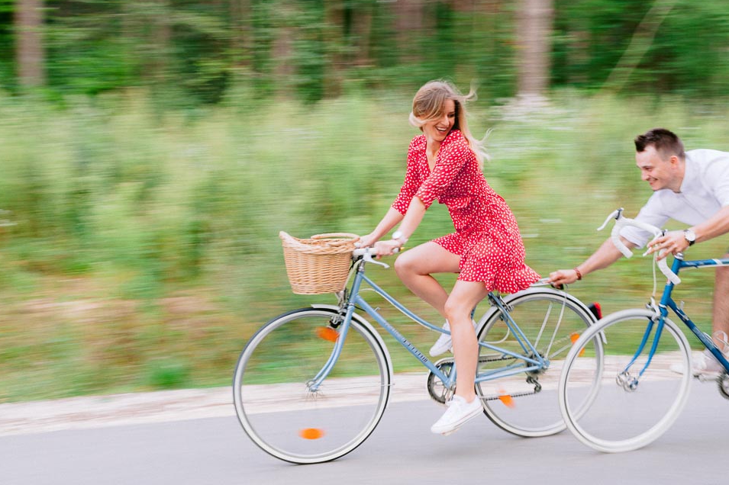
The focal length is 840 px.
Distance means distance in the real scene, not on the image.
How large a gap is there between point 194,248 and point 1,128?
306 cm

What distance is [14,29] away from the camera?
666 inches

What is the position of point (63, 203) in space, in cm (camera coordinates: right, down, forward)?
(-293, -38, 849)

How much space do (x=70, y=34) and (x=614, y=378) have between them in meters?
14.7

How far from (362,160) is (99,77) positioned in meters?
9.81

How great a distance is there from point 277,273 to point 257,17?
41.1 feet

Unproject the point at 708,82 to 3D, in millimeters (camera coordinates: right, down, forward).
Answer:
(6976, -3242, 16539)

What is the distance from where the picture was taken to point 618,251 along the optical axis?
450cm

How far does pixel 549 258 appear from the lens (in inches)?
273

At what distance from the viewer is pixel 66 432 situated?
500 centimetres

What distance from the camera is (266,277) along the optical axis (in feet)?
21.8

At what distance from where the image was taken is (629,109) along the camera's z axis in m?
10.4

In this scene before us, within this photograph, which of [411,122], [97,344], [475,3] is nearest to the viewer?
[411,122]

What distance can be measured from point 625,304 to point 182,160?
4.72 metres

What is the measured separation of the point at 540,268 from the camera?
6881 millimetres

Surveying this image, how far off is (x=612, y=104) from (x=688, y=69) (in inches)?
289

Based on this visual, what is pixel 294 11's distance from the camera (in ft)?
59.1

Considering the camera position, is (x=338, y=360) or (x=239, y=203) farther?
(x=239, y=203)

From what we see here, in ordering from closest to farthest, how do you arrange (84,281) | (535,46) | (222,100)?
(84,281) → (535,46) → (222,100)

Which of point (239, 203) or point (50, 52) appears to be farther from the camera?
point (50, 52)

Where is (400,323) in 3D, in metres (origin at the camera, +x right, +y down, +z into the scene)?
(0.22, 0.50, 5.18)

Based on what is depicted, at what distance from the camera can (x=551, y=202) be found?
7.38 m
